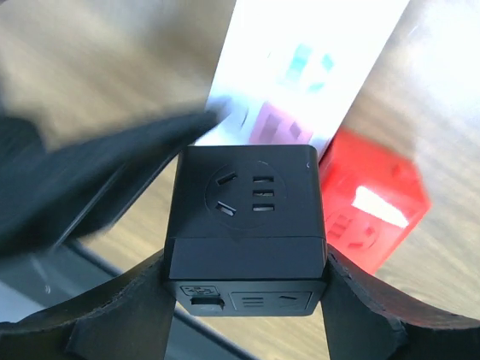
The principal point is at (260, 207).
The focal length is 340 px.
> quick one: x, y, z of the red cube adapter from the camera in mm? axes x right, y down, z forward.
62, -5, 181
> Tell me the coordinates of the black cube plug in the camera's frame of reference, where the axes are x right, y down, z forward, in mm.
-5, 15, 121
